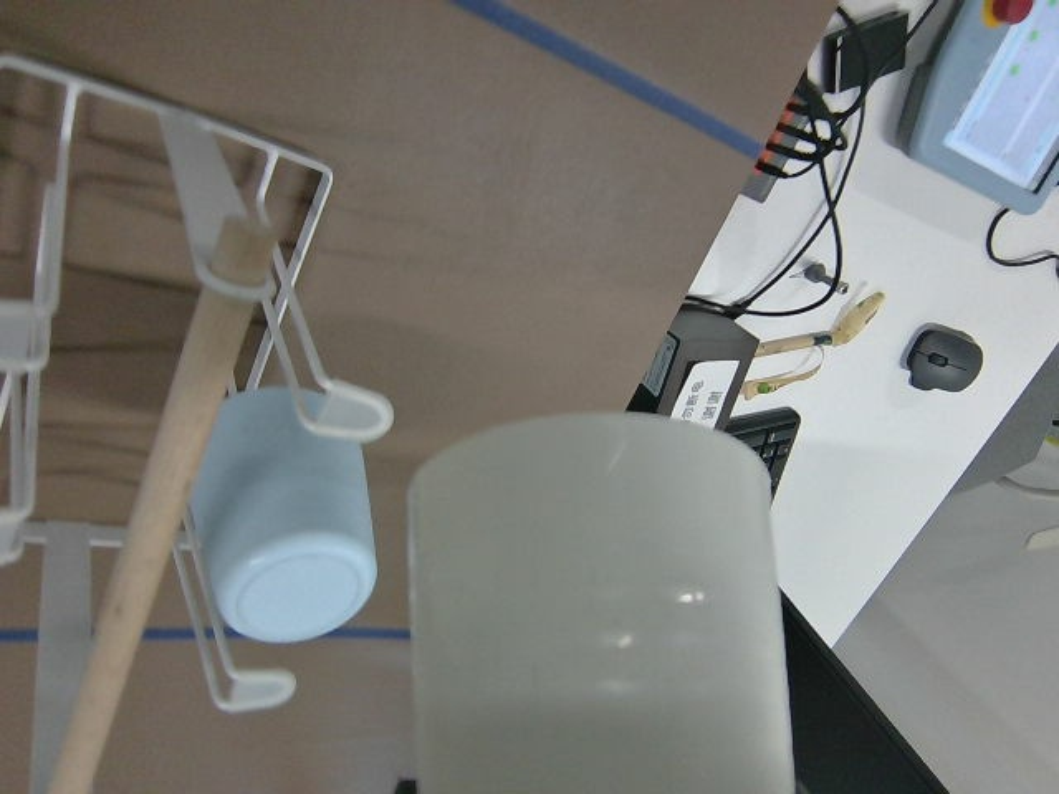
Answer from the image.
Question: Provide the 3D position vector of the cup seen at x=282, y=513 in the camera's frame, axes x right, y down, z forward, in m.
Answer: (-0.087, 0.042, 0.268)

